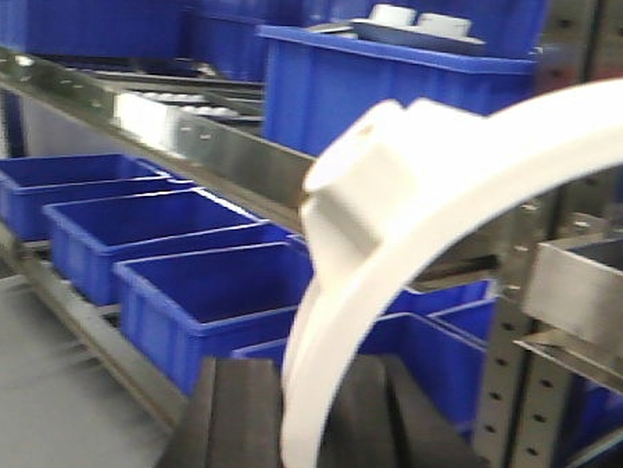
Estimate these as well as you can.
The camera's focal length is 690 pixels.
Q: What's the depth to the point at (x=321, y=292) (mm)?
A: 95mm.
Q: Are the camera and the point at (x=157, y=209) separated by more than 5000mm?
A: No.
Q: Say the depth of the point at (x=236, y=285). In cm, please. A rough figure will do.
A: 168cm.
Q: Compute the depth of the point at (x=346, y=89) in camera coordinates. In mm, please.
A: 842mm.
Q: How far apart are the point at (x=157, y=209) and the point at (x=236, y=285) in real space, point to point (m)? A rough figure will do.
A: 0.51m.
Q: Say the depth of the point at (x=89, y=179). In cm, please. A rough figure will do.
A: 219cm.
